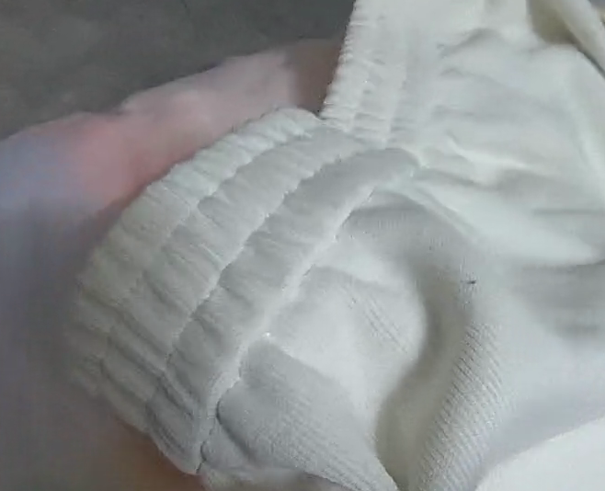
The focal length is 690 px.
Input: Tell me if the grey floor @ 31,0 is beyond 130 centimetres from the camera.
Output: no
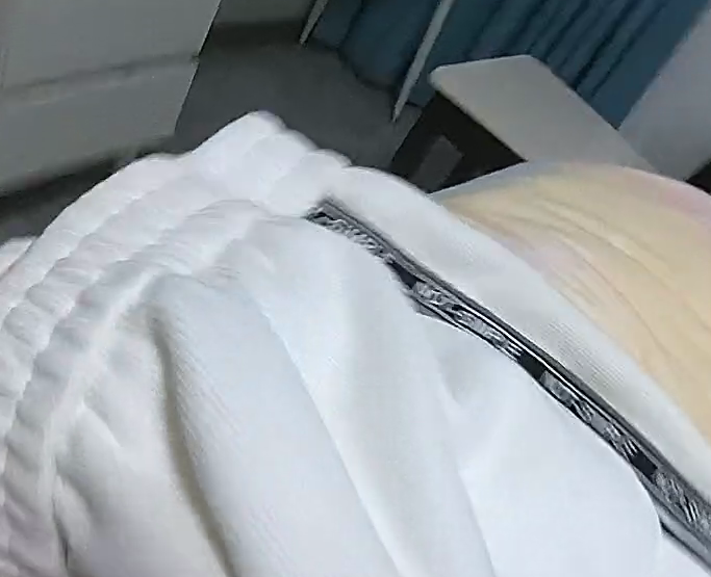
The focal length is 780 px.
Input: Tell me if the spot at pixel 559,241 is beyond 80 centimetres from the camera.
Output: no
